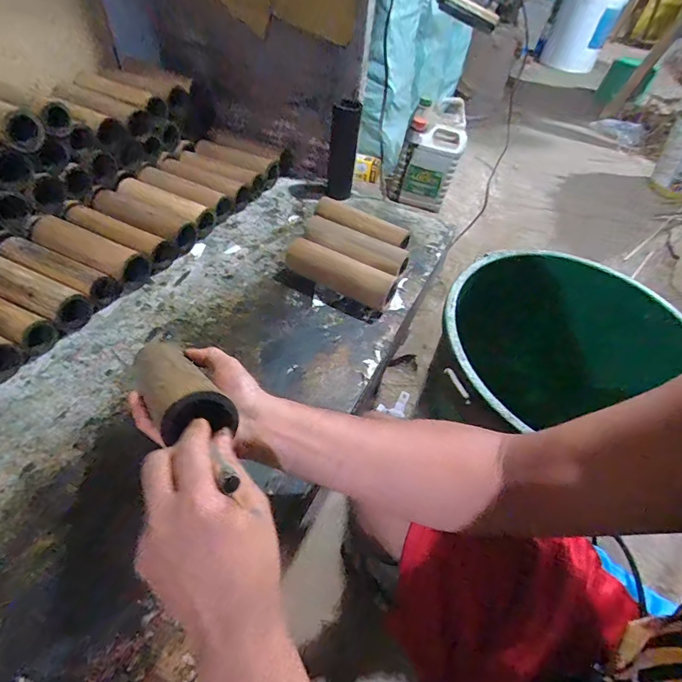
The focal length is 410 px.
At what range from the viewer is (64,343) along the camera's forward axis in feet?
1.780

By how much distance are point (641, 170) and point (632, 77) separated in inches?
35.72

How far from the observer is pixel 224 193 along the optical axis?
73.7 cm

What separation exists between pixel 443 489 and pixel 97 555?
0.318m

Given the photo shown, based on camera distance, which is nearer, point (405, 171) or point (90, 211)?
point (90, 211)

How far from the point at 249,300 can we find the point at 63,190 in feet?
1.120

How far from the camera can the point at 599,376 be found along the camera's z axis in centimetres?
93.9

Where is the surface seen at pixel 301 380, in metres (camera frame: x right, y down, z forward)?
(-0.052, 0.051, 0.535)

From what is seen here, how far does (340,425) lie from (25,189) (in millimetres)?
595

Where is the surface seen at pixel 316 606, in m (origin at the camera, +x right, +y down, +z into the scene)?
(-0.049, 0.536, 0.827)

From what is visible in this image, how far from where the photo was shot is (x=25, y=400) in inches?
18.79

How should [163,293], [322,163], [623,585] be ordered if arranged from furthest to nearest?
1. [322,163]
2. [163,293]
3. [623,585]

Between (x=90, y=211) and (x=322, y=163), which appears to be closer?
(x=90, y=211)

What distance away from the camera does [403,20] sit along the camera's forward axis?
1103 millimetres

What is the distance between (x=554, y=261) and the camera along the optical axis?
0.795 metres

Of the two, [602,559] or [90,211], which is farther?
[90,211]

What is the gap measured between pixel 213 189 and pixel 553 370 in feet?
2.782

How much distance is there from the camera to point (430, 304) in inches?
48.19

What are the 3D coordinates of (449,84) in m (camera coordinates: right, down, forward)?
(0.426, -1.011, 1.613)

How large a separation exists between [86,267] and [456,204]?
1.099 metres

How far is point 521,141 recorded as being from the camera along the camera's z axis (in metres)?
1.777

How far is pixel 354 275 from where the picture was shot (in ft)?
2.080

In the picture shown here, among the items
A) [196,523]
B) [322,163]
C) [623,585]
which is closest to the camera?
[196,523]
